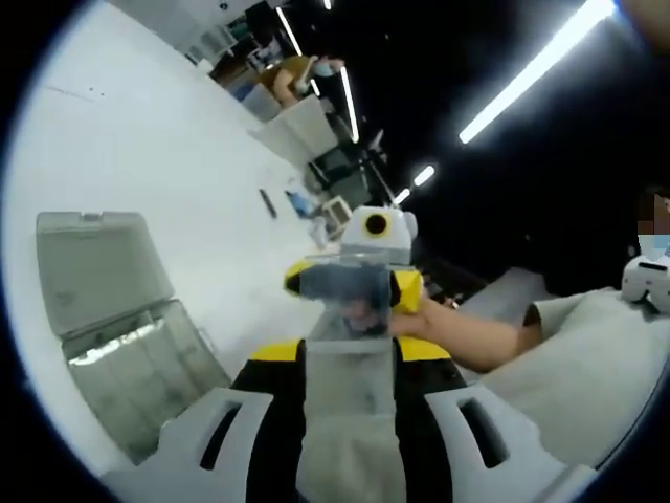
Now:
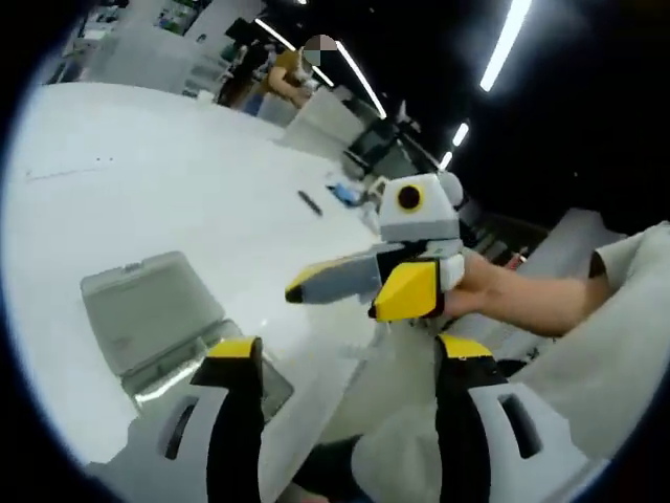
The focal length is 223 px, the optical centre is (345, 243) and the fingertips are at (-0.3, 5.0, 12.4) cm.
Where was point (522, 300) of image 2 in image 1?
[458, 335]
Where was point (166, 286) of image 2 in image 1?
[122, 248]
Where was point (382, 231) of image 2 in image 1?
[344, 248]
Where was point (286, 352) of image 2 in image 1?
[226, 345]
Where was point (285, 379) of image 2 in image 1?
[224, 371]
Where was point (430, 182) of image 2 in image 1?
[396, 216]
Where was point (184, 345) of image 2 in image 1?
[129, 317]
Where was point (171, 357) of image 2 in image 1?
[113, 327]
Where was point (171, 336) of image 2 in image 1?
[117, 305]
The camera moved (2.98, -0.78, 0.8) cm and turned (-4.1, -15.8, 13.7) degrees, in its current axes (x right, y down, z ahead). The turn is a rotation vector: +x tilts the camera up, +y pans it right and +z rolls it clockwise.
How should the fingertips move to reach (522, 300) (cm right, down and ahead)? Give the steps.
Same point in image 1: (458, 335)
Lens distortion: too large to triangulate
Depth ≈ 21.3 cm
Right of the camera ≈ 23.0 cm
Down from the camera ≈ 7.3 cm
From the fingertips = (right, down, depth) − fingertips = (23.0, 7.3, 21.3) − (-0.3, 5.0, 12.4) = (23.3, 2.3, 8.9) cm
Would closing now pinch that exact spot? no
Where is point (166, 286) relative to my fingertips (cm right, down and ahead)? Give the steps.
Same point in image 1: (122, 248)
Lens distortion: too large to triangulate
Depth ≈ 20.9 cm
Right of the camera ≈ -22.3 cm
Down from the camera ≈ 5.4 cm
From the fingertips = (right, down, depth) − fingertips = (-22.3, 5.4, 20.9) − (-0.3, 5.0, 12.4) = (-22.0, 0.4, 8.5) cm
Would closing now pinch that exact spot? no
